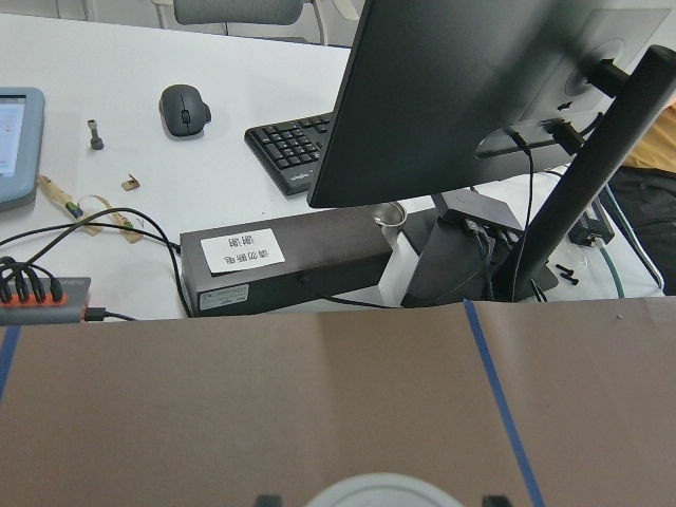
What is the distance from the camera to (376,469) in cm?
37.3

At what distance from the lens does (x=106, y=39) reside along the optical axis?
840mm

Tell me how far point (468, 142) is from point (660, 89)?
0.549 ft

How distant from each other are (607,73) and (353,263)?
0.31 metres

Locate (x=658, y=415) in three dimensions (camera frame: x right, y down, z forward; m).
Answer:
(0.300, 0.154, 0.458)

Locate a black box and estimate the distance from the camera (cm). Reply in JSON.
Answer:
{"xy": [318, 265], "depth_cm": 53.3}

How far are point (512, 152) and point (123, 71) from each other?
627 mm

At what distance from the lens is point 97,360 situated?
382mm

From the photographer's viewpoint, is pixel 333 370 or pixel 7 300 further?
pixel 7 300

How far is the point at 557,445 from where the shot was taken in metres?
0.42

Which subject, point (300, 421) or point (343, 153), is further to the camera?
point (343, 153)

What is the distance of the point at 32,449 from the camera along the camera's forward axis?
1.094 ft

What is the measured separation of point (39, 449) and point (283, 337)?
0.633 feet

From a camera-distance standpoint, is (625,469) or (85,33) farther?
(85,33)

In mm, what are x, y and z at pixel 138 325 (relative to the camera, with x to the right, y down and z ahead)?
(-167, 62, 407)

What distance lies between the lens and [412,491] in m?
0.37

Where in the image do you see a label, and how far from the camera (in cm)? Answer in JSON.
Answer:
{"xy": [244, 255], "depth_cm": 52.2}

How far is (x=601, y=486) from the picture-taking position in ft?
1.32

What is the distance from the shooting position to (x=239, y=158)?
718mm
